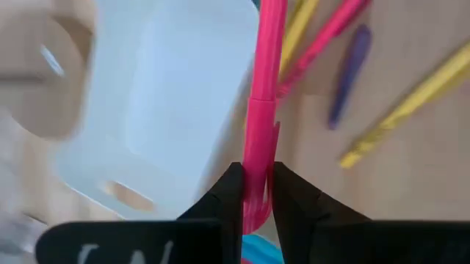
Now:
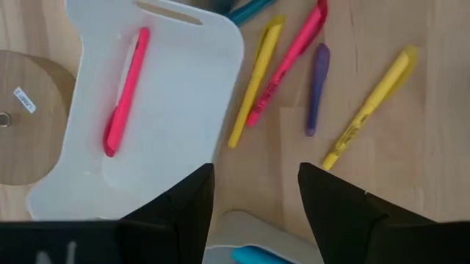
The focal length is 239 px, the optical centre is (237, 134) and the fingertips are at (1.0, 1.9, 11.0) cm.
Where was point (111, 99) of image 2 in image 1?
[129, 73]
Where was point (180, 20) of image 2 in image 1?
out of view
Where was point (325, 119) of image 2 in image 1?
[352, 114]
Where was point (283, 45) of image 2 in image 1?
[317, 22]
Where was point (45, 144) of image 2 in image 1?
[71, 105]
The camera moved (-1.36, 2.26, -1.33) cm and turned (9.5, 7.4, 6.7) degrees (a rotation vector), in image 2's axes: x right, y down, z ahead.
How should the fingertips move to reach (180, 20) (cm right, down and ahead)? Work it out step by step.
In image 1: out of view, so can't triangulate
Estimated depth ≈ 19.5 cm
Right of the camera = (x - centre x) * depth / focal length = (180 - 237) * 19.5 / 239 = -4.7 cm
Down from the camera = (y - centre y) * depth / focal length = (20 - 134) * 19.5 / 239 = -9.3 cm
From the fingertips = (right, down, depth) - fingertips = (-4.7, -9.3, 19.5) - (1.0, 1.9, 11.0) = (-5.7, -11.2, 8.5) cm
Is that point where the fingertips would close? no
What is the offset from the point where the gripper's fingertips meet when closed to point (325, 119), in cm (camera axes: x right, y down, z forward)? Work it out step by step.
In image 1: (352, 114)
Lens distortion: small
Without the rotation = (352, 114) rotated by (-9.5, -7.4, -6.7) degrees = (315, 143)
Parallax in y = 143 - 119 = 24 px
Pixels from centre = 143 - 134 = 9 px
Depth = (focal length * move down - pixels from centre * move ahead) / parallax = (239 * 2.26 - 9 * (-1.33)) / 24 = (540.14 - (-11.97)) / 24 = 552.11 / 24 = 23.0 cm
Right of the camera = (x - centre x) * depth / focal length = (325 - 237) * 23.0 / 239 = 8.5 cm
Down from the camera = (y - centre y) * depth / focal length = (119 - 134) * 23.0 / 239 = -1.4 cm
From the fingertips = (right, down, depth) - fingertips = (8.5, -1.4, 23.0) - (1.0, 1.9, 11.0) = (7.5, -3.3, 12.0) cm
Is that point where the fingertips would close? no
